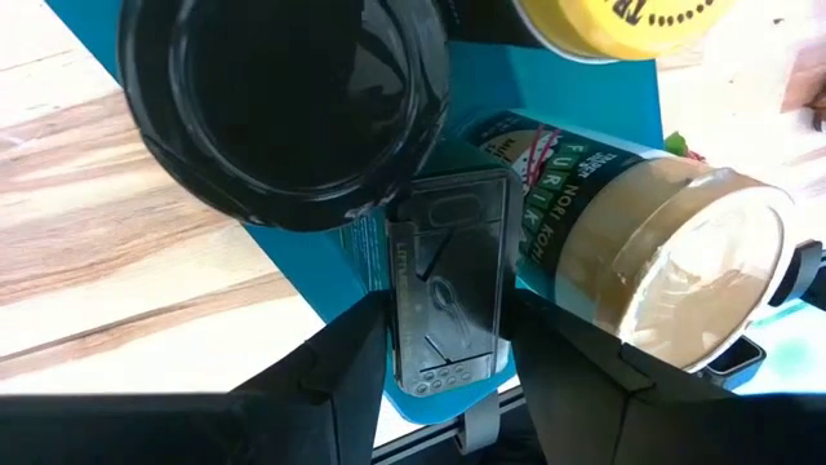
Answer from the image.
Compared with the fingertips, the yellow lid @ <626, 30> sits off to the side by 2 cm right.
